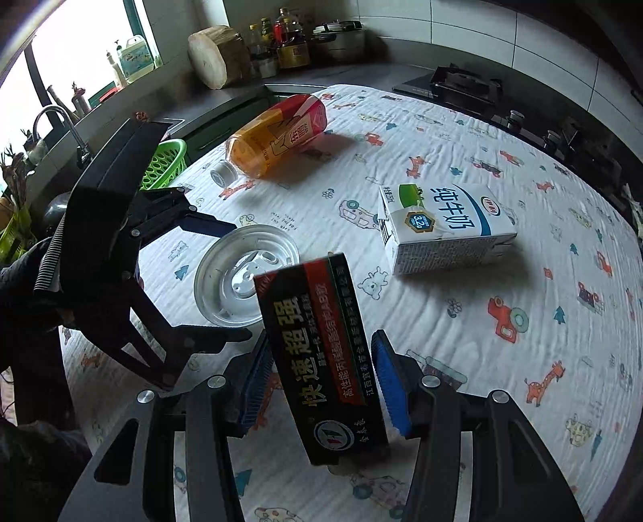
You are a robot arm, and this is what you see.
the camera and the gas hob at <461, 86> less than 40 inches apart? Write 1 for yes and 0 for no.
1
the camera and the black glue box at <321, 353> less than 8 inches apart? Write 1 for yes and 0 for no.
1
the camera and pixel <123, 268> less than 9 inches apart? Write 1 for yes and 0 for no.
1
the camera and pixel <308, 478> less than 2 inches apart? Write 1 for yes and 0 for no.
0
